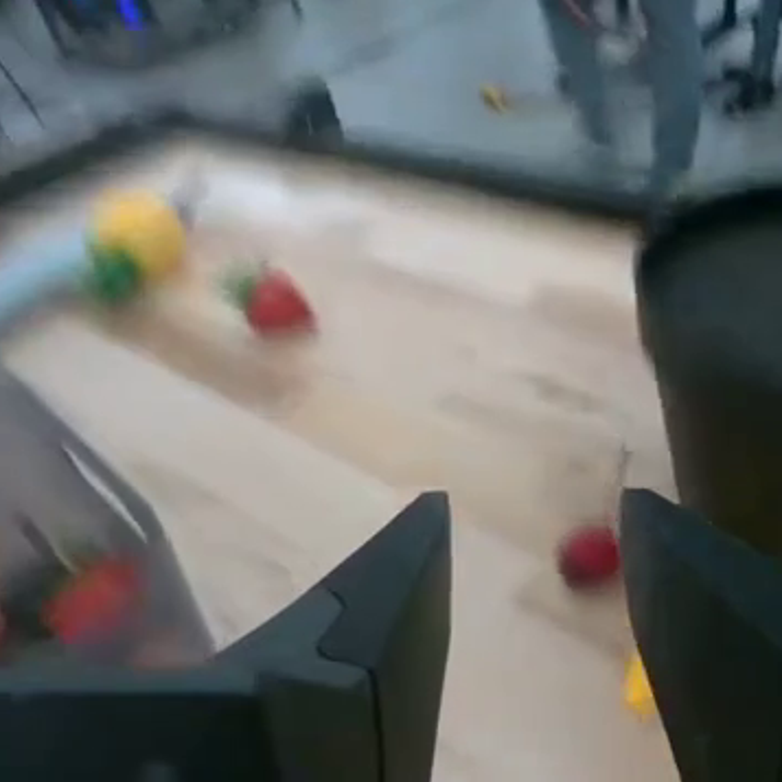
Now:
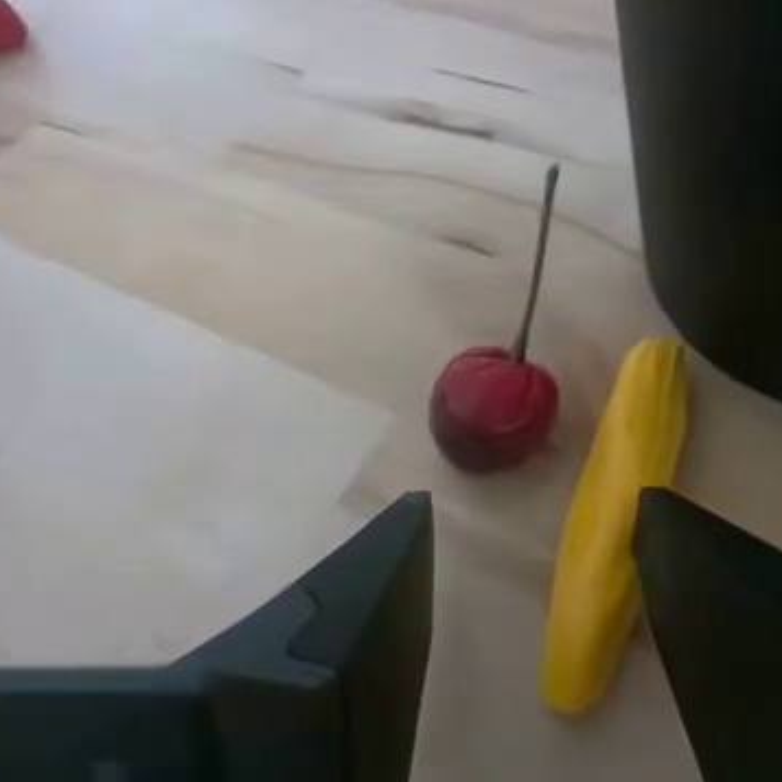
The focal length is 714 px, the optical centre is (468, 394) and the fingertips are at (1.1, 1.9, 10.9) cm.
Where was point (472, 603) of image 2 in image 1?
[572, 662]
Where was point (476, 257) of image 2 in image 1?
[582, 474]
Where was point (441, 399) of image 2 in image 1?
[562, 550]
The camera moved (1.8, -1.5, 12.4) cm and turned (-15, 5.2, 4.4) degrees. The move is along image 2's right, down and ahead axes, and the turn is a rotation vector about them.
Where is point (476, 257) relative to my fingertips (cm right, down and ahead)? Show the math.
Match in image 1: (582, 474)
Lens distortion: small, but there's too little parallax to triangulate reliably
Depth: about 15.7 cm
Right of the camera = (x - centre x) * depth / focal length = (476 - 468) * 15.7 / 714 = 0.2 cm
Down from the camera = (y - centre y) * depth / focal length = (257 - 394) * 15.7 / 714 = -3.0 cm
Offset = (right, down, depth) - fingertips = (0.2, -3.0, 15.7) - (1.1, 1.9, 10.9) = (-0.9, -4.9, 4.8) cm
If I closed now, would that point be between the fingertips? no
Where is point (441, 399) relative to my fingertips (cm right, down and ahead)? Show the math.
Match in image 1: (562, 550)
Lens distortion: too large to triangulate
Depth: about 12.6 cm
Right of the camera = (x - centre x) * depth / focal length = (441 - 468) * 12.6 / 714 = -0.5 cm
Down from the camera = (y - centre y) * depth / focal length = (399 - 394) * 12.6 / 714 = 0.1 cm
Offset = (right, down, depth) - fingertips = (-0.5, 0.1, 12.6) - (1.1, 1.9, 10.9) = (-1.6, -1.8, 1.7) cm
If I closed now, would that point be between the fingertips? no
